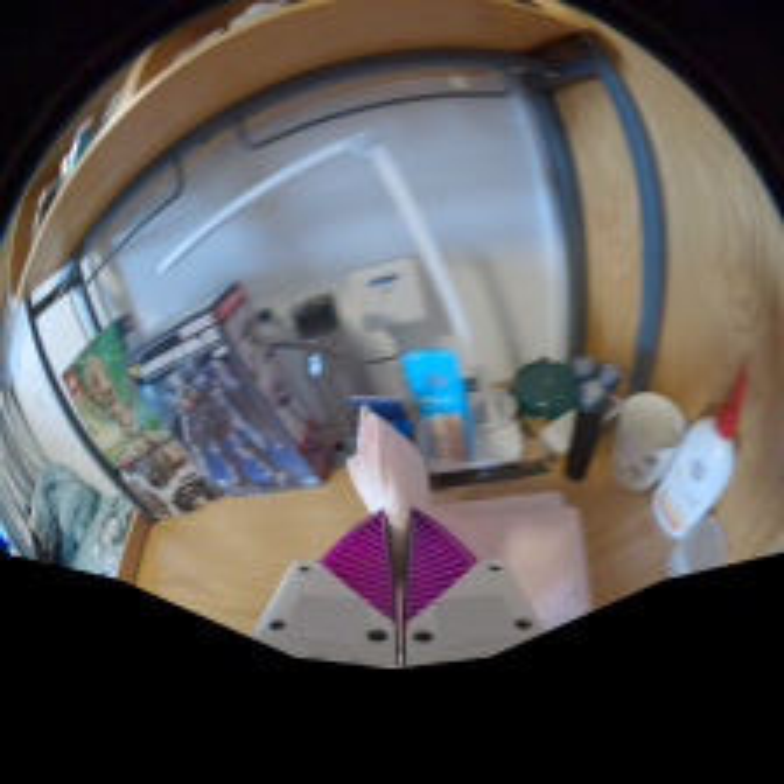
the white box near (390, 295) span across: 91 mm
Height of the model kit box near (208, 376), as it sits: 300 mm
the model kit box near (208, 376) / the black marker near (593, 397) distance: 409 mm
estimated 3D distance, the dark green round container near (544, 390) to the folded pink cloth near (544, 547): 250 mm
